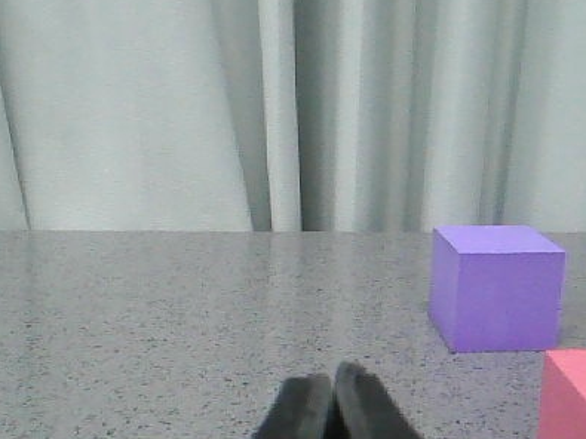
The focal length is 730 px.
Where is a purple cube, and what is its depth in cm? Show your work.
Pixel: (497, 276)
Edges: (430, 288), (561, 288)
Apparent span = 561 − 430 = 131 px
True span ≈ 7.8 cm
Depth = focal length × true span / apparent span = 730 × 7.8 / 131 = 43.5 cm
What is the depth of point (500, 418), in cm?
34.4
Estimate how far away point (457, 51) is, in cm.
63.8
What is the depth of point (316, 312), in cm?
47.3
